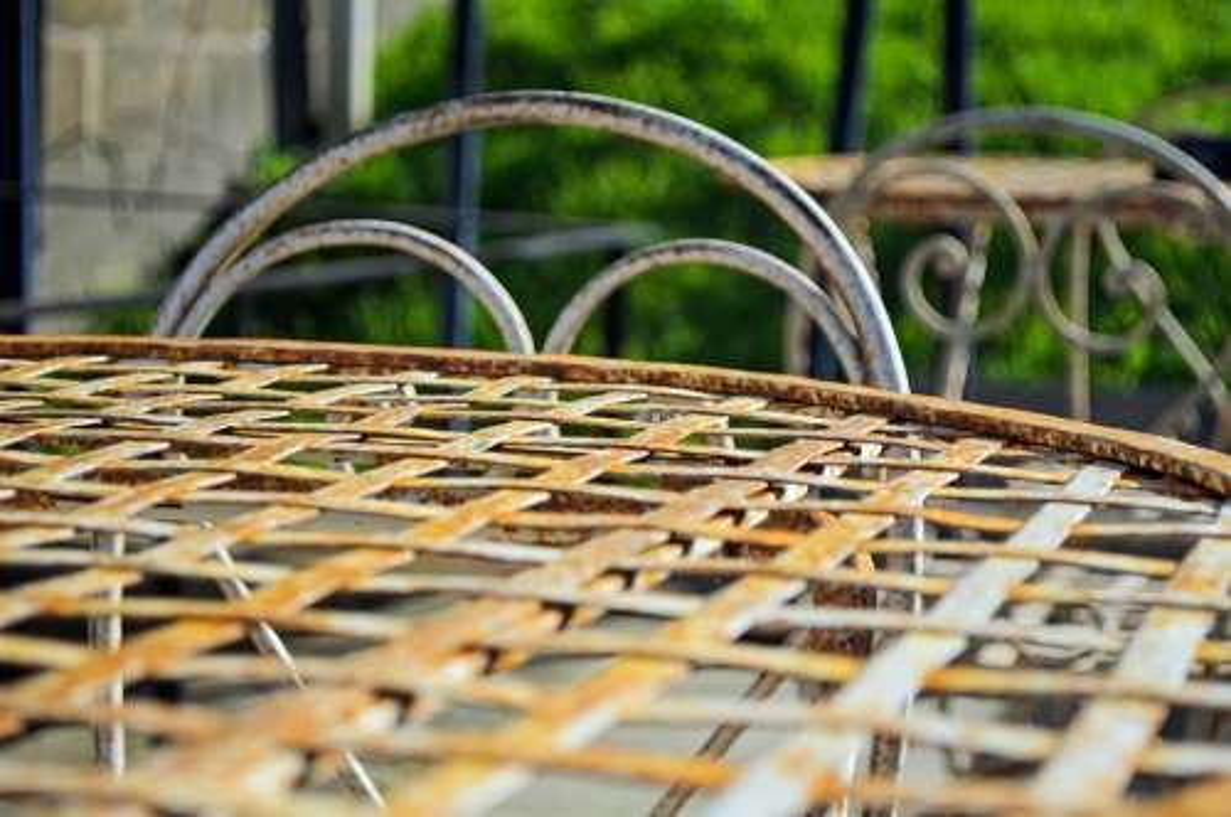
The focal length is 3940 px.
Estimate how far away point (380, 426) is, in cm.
186.3
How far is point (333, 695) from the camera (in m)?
1.429
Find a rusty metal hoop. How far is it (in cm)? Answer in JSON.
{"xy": [574, 114], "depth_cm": 218.8}
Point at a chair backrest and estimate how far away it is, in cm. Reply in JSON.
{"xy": [552, 107], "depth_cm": 220.0}
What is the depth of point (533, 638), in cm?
150.6
